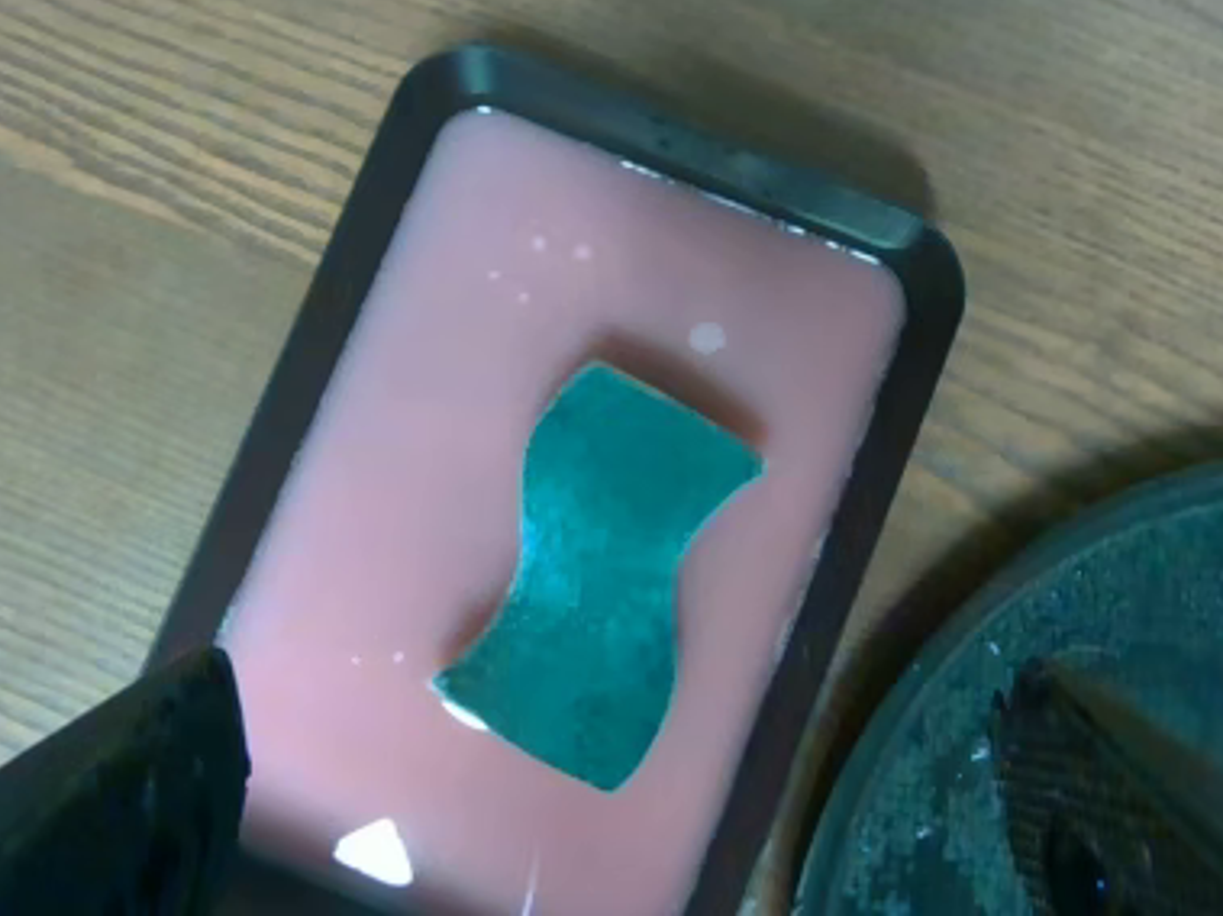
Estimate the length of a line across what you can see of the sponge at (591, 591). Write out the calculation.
Real size: about 11.5 cm
Endpoints: (528, 753), (669, 396)
Size in pixels = sqrt((669 - 528)^2 + (753 - 396)^2) = 384 px
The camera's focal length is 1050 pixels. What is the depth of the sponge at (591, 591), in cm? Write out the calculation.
Depth = focal length * real size / size in pixels = 1050 * 11.5 / 384 = 31.4 cm
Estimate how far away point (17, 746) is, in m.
0.337
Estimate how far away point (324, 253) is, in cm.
34.9
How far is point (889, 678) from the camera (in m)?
0.347
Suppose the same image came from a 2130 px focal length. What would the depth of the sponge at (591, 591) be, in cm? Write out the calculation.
Depth = focal length * real size / size in pixels = 2130 * 11.5 / 384 = 63.8 cm
